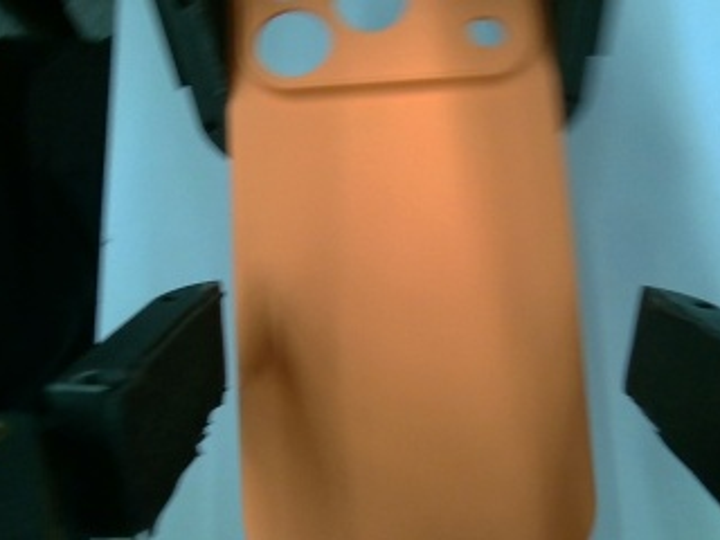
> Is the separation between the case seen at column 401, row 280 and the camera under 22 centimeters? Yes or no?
yes
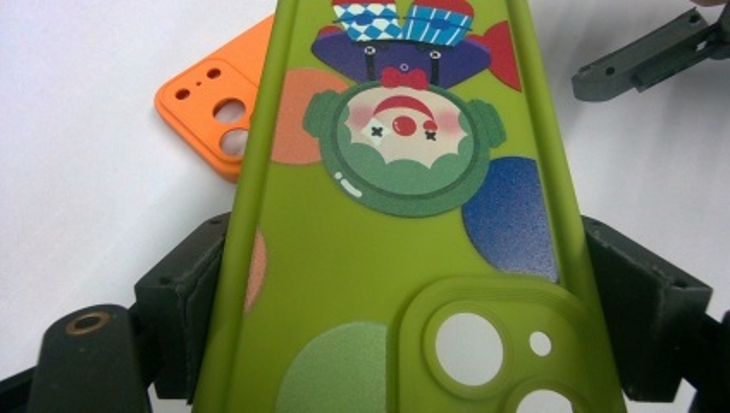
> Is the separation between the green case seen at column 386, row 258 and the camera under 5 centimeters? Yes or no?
no
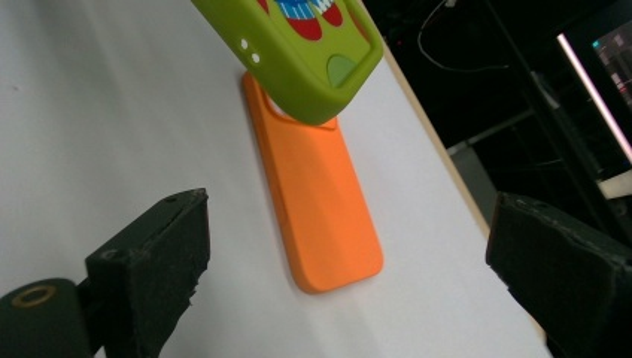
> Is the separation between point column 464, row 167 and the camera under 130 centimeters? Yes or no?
no
